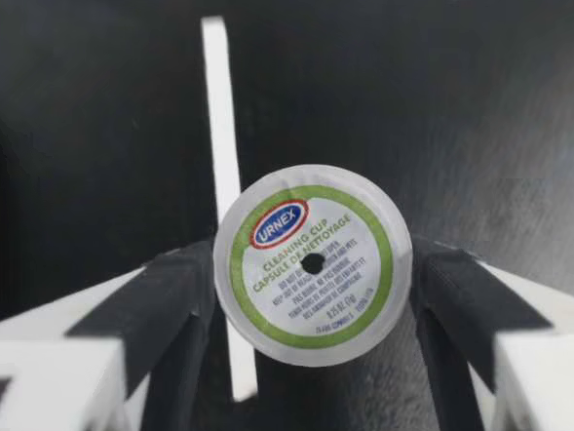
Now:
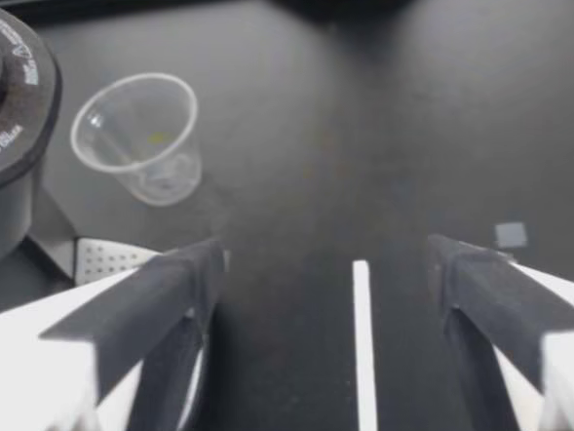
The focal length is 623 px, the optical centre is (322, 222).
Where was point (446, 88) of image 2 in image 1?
out of view
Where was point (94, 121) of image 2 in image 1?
out of view
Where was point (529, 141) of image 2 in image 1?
out of view
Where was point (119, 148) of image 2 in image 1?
out of view
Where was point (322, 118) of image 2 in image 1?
out of view
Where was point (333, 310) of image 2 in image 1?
[192, 139]
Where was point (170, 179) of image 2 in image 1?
out of view
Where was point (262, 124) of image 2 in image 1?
out of view
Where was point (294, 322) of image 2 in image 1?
[127, 161]
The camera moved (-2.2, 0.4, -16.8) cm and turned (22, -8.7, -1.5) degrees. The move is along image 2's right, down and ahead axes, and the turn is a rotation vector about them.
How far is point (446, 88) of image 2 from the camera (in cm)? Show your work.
In image 1: out of view, so can't triangulate
Depth ≈ 50.5 cm
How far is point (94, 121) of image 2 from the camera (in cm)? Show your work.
In image 1: out of view, so can't triangulate
Depth ≈ 46.6 cm
